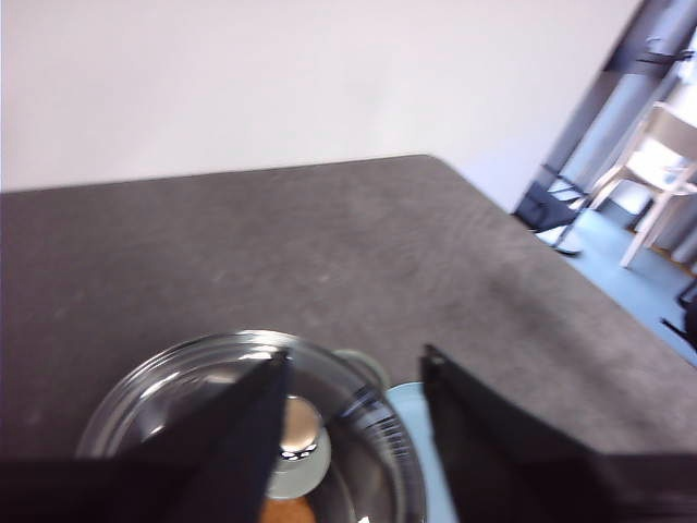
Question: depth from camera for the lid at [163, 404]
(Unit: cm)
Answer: 38.0 centimeters

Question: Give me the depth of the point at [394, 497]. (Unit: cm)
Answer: 40.1 centimeters

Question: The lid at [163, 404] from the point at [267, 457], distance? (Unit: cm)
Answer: 30.8 centimeters

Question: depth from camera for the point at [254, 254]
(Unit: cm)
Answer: 73.5 centimeters

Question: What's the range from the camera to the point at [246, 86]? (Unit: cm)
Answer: 79.0 centimeters

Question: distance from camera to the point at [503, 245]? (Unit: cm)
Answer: 100.0 centimeters

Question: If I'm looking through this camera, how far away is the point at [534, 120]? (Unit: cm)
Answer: 147.8 centimeters

